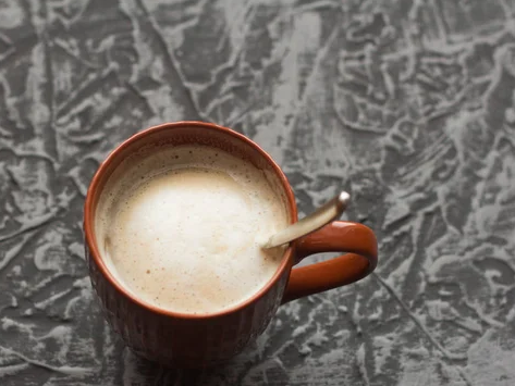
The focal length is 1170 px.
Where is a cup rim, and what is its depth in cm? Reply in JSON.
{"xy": [132, 295], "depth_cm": 45.1}
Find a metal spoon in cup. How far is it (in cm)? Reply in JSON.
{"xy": [310, 221], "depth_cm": 44.4}
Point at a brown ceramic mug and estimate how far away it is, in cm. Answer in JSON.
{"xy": [243, 315], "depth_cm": 45.6}
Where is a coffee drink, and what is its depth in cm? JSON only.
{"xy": [191, 228], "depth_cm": 47.5}
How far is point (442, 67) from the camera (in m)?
0.591
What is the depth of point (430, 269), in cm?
54.5
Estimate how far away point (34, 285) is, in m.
0.535
